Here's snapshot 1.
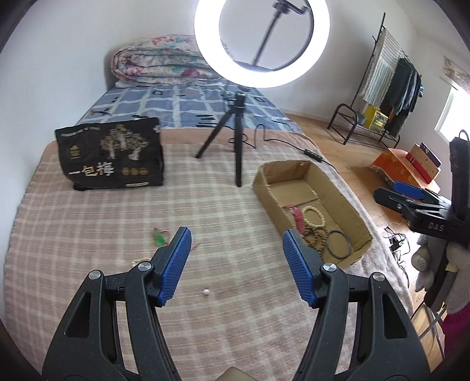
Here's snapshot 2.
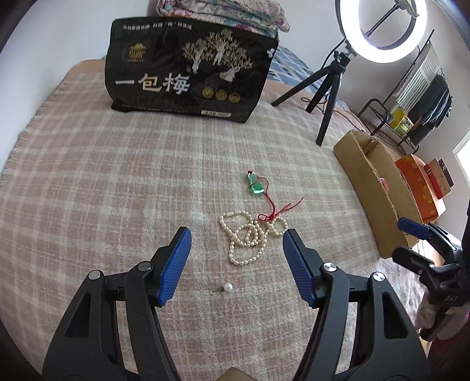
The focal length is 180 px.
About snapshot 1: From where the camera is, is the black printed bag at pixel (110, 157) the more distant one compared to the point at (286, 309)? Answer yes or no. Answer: yes
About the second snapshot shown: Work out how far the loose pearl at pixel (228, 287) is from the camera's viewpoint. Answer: 14.6 cm
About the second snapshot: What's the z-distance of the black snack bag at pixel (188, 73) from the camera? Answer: 21.2 cm
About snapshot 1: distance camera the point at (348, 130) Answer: 202.5 cm
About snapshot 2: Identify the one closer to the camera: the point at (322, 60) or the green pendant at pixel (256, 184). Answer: the green pendant at pixel (256, 184)
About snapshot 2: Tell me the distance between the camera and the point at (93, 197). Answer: 14.9 cm
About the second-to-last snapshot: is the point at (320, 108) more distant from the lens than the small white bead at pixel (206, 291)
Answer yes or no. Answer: yes
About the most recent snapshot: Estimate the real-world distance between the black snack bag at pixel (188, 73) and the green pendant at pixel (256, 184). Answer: 18.1 cm
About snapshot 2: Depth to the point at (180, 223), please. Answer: 17.0 cm
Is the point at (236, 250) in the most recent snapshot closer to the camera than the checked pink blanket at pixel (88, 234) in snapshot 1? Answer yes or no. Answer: yes
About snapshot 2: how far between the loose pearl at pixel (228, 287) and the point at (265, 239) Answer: 6.7 cm
